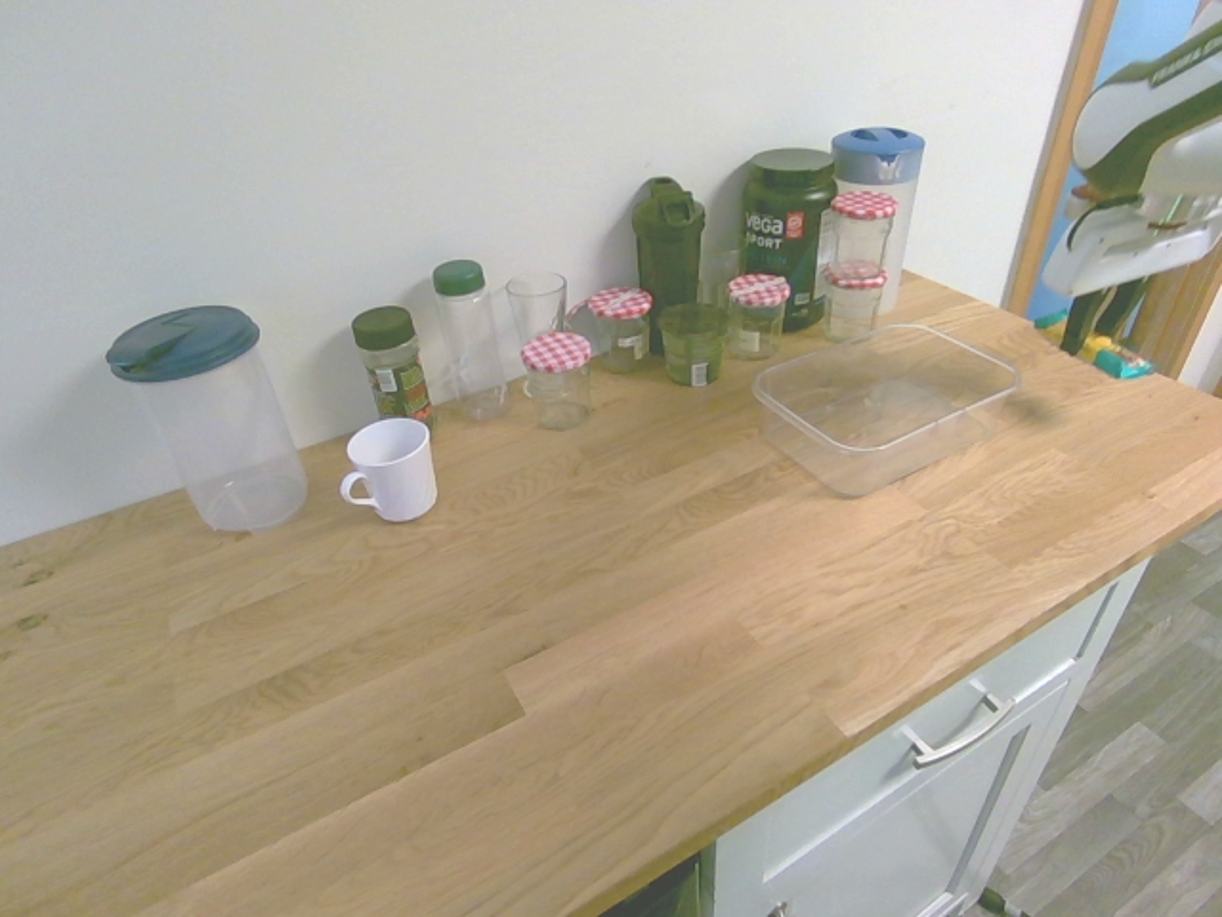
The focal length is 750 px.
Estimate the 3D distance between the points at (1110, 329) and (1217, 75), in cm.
39.4
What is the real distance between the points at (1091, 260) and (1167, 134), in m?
0.20
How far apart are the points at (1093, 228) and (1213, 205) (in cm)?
10.4
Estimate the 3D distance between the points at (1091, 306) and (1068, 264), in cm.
9.0
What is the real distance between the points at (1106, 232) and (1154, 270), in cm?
11.2
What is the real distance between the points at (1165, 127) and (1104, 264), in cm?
22.1
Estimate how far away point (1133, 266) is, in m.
0.75
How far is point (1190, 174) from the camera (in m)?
0.59
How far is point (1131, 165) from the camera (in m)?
0.58
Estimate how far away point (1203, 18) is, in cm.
62.3
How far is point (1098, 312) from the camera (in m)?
0.80
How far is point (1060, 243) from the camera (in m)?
0.74
